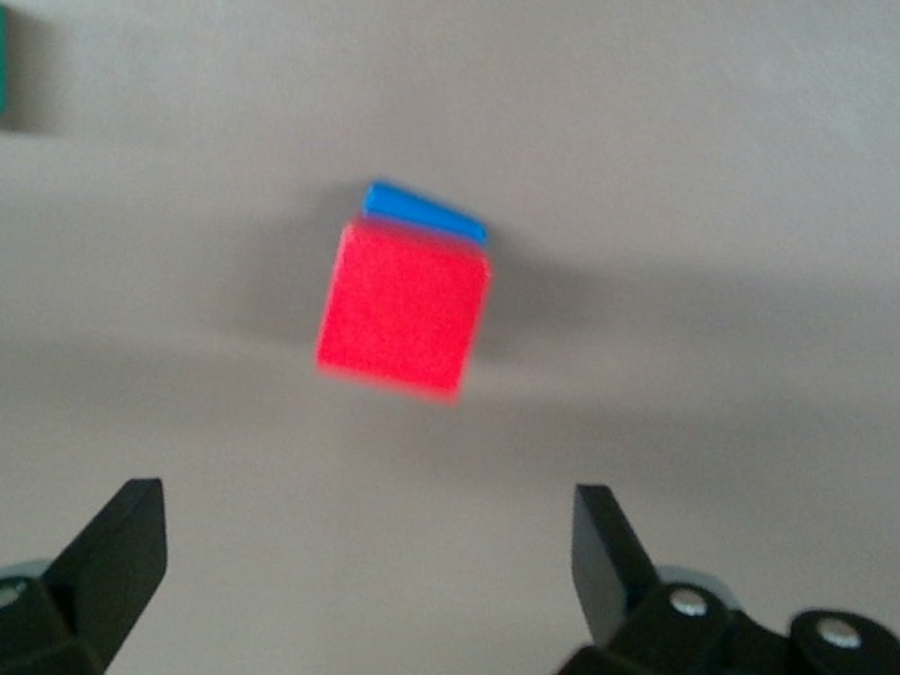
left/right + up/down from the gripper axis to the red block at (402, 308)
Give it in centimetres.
0.5 cm right, 3.2 cm up
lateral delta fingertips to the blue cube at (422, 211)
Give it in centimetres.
1.2 cm right
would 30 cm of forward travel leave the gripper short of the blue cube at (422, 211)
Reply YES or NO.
NO
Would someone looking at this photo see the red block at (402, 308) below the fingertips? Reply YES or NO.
NO
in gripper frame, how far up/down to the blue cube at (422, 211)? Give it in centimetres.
6.0 cm up
